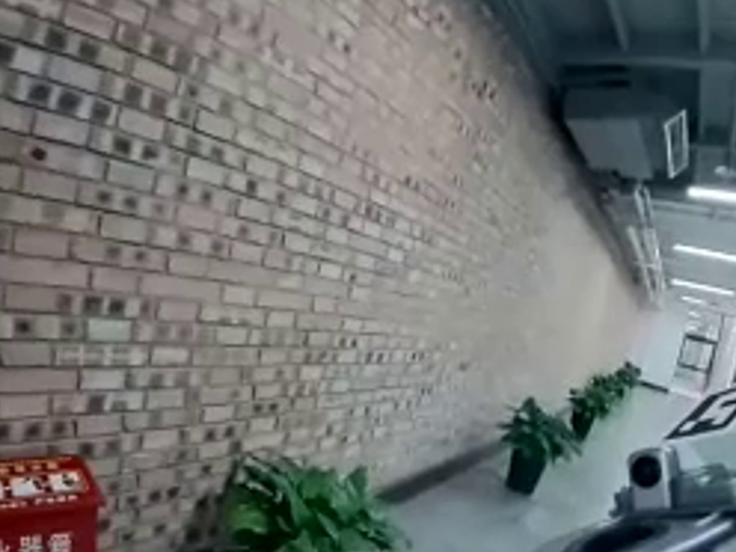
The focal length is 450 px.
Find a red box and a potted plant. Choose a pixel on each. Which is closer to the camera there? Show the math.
Red box: at (7, 529), depth ≈ 71.4 cm
Potted plant: at (283, 508), depth ≈ 118.4 cm
Comparison: 71.4 < 118.4
Closer to the camera: red box
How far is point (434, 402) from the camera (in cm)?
238.5
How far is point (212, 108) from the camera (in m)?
1.06
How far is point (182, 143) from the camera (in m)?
1.03
